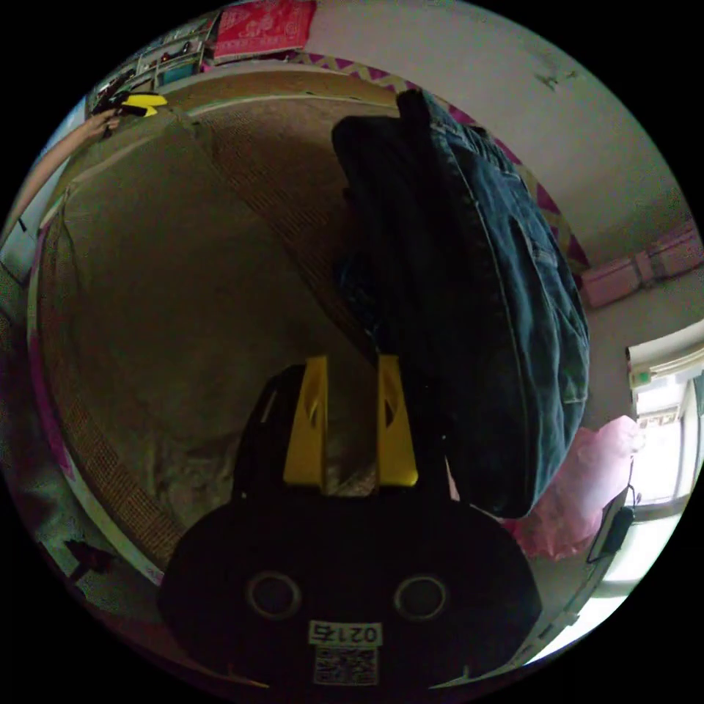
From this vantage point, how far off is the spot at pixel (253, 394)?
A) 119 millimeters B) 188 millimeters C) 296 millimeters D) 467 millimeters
B)
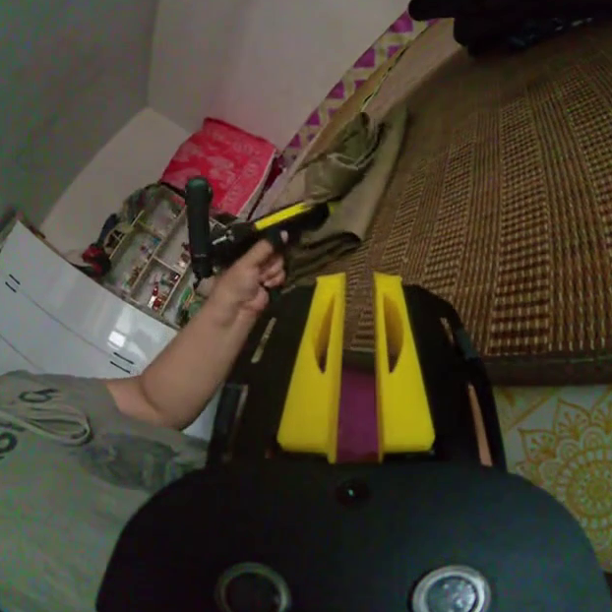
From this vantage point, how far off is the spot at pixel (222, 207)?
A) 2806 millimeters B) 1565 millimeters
A)
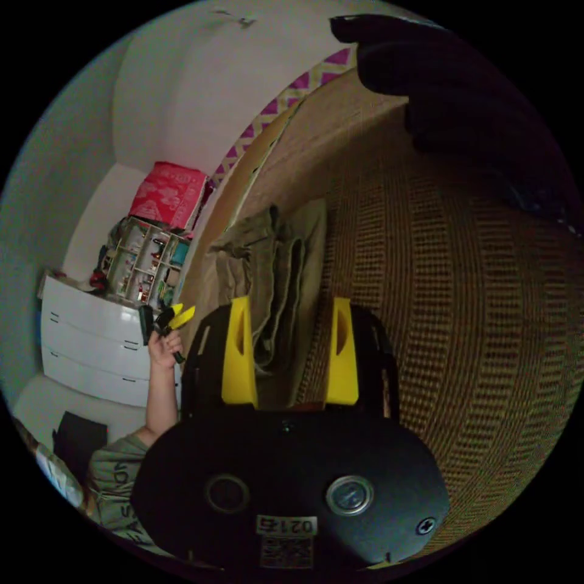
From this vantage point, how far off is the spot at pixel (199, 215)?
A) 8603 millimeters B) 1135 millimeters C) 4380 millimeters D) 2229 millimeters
D)
